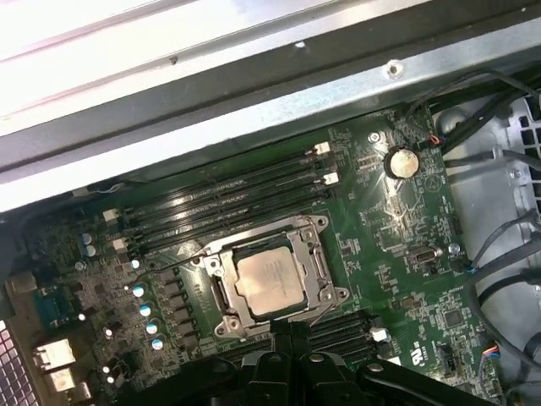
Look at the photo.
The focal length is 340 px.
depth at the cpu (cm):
24
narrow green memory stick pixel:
Can't see any narrow green memory stick
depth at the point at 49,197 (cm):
9
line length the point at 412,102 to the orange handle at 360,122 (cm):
Not in the image
